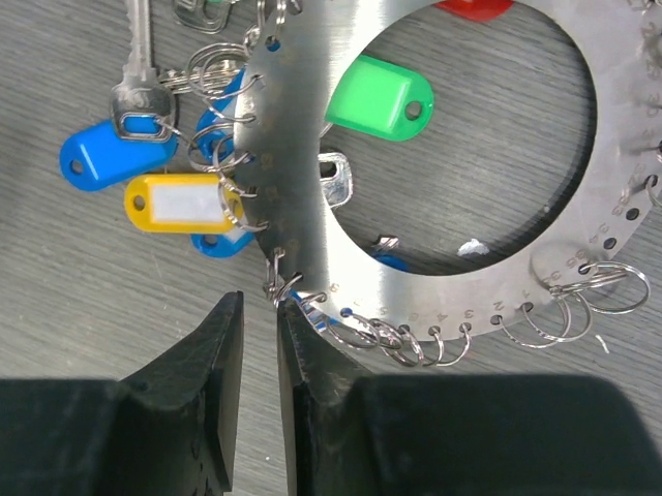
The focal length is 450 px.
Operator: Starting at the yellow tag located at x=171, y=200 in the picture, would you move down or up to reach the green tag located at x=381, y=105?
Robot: Up.
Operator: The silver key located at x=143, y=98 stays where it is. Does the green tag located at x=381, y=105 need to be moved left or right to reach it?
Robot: Left.
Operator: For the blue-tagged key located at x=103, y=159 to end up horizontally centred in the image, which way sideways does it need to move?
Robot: Right.
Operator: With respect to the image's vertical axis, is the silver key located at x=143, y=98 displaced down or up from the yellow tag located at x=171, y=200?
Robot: Up.
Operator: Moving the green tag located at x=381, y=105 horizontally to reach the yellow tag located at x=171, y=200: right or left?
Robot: Left.
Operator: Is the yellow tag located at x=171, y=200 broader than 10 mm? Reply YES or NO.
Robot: YES.
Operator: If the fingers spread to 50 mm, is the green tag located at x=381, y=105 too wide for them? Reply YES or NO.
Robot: NO.
